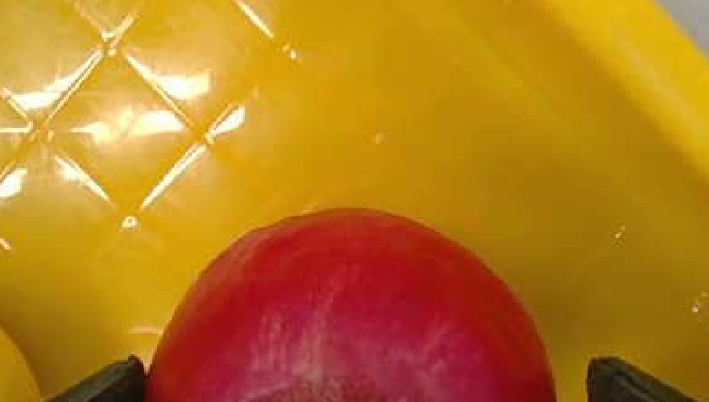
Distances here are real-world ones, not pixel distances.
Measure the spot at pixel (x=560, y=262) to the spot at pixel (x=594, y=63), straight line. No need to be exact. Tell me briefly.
~7 centimeters
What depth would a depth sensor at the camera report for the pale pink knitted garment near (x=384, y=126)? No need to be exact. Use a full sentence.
The camera can't see the pale pink knitted garment from here.
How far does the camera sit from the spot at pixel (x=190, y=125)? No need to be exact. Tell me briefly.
Depth: 18 centimeters.
